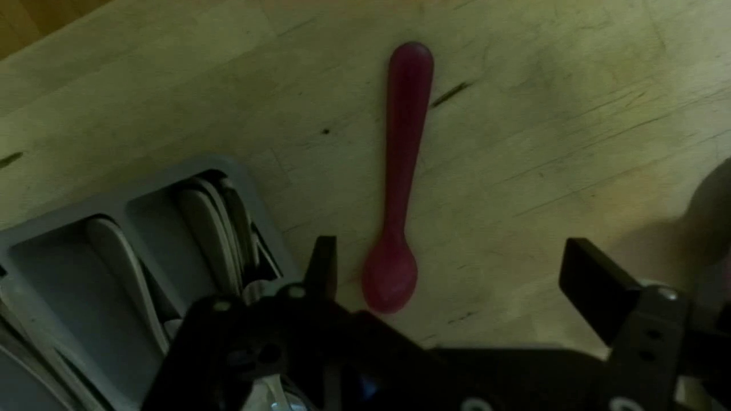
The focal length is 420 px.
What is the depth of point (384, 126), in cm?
21.9
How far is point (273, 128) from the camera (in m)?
0.218
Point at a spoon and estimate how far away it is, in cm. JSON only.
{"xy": [402, 154], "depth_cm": 22.2}
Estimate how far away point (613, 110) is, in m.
0.220
